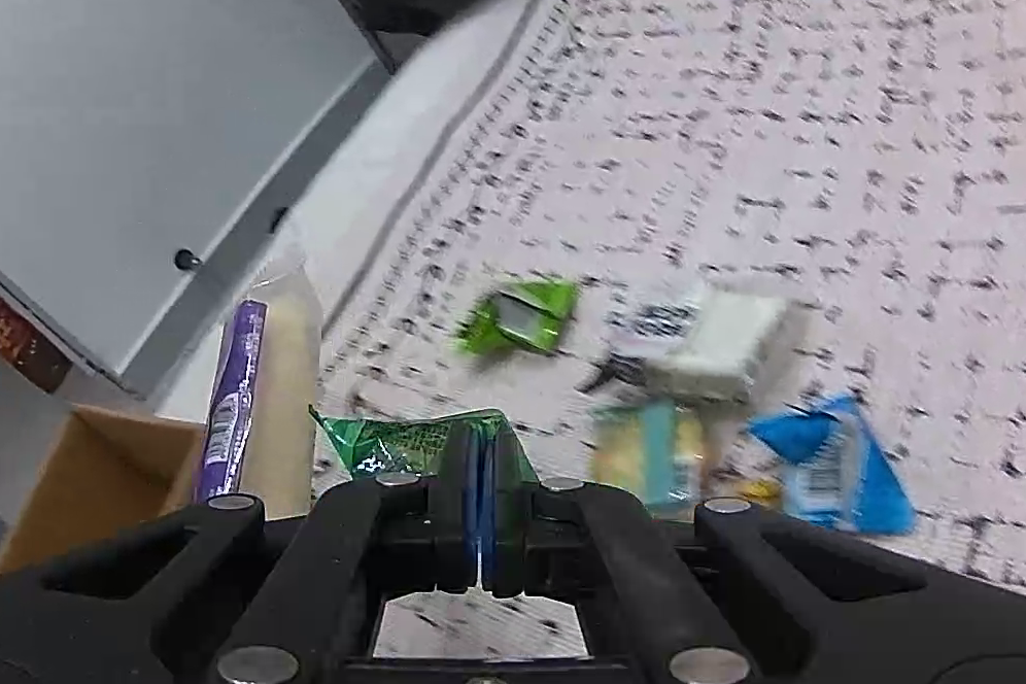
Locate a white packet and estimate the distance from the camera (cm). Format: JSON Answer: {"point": [717, 349], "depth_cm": 28}
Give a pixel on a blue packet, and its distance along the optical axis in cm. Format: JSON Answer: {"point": [835, 471], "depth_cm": 22}
